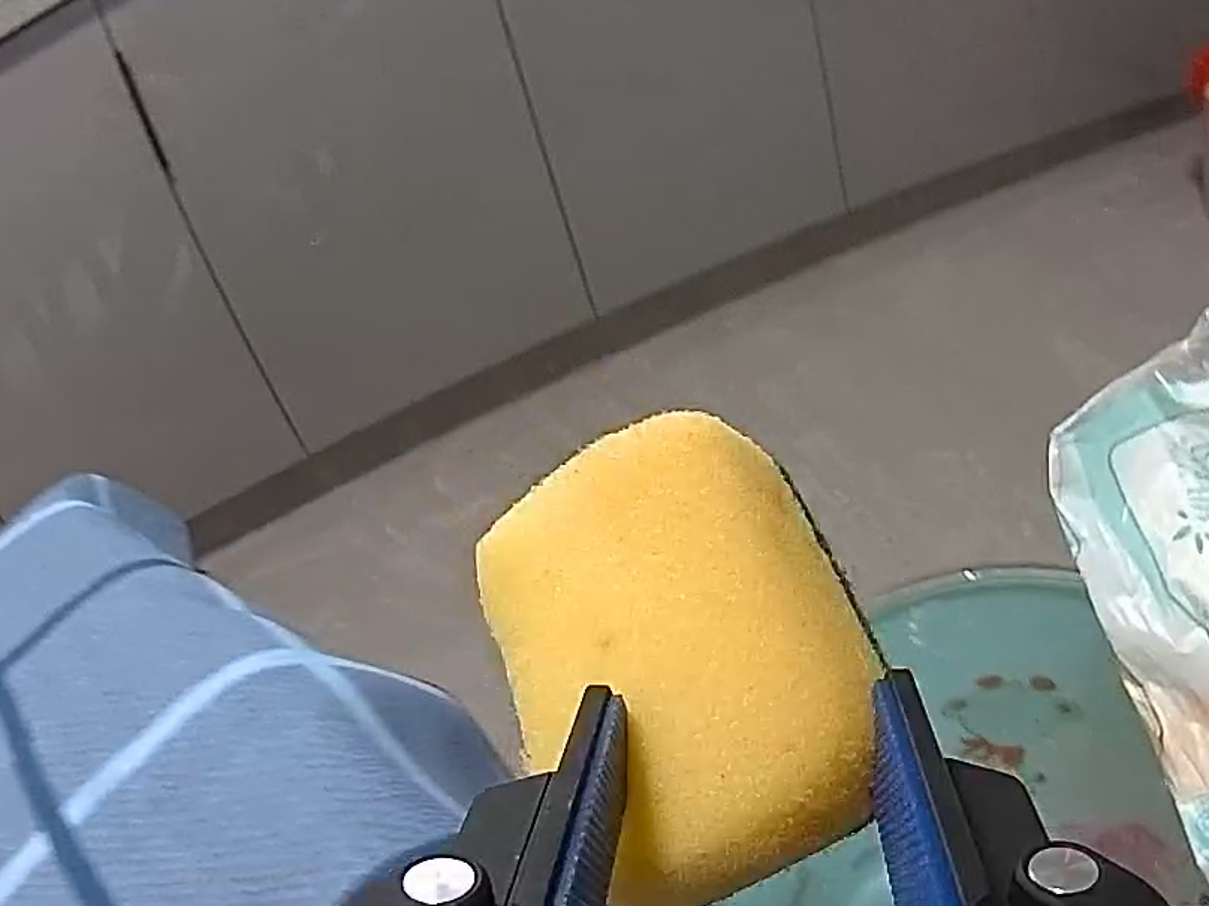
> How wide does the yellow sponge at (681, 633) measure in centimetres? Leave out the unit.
5.3
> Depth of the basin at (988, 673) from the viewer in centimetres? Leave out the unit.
37.2
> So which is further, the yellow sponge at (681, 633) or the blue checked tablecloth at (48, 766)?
blue checked tablecloth
